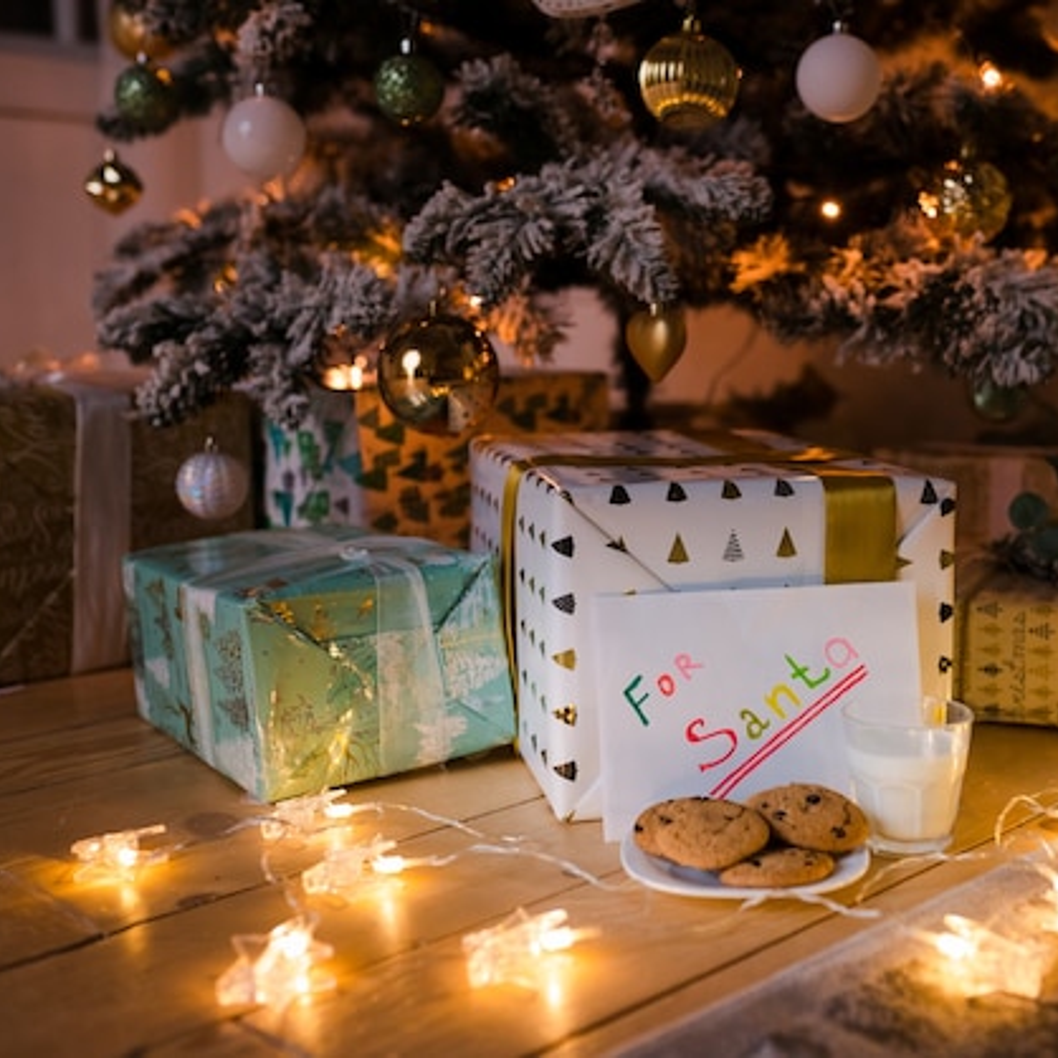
Operator: Is it the surface at (261, 742) or the warm light string on floor at (547, 935) that's closer to the camera?
Robot: The warm light string on floor at (547, 935).
Operator: How much distance separates the camera from the white plate? Answer in metres.
Robot: 1.33 meters.
Operator: Estimate how far from the lens the wrapped gift box at (679, 547) is. Answer in metres.
Robot: 1.47 meters.
